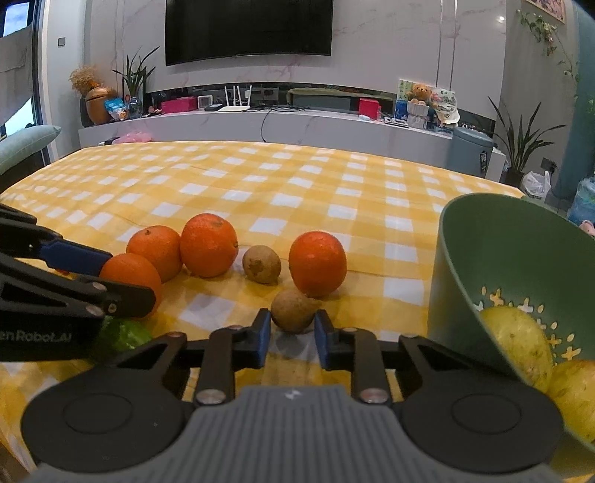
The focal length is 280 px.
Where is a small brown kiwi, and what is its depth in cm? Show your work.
Location: (293, 310)
Edge pixels: (281, 329), (303, 294)
Size in pixels = √((303 - 281)² + (329 - 294)²) = 41 px
Physical size ≈ 2.5 cm
Depth = focal length · physical size / size in pixels = 280 · 2.5 / 41 = 17.1 cm
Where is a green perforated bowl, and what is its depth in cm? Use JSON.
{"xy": [494, 252], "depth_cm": 17.0}
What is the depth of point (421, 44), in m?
1.281
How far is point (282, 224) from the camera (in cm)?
26.7
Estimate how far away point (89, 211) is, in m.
0.285
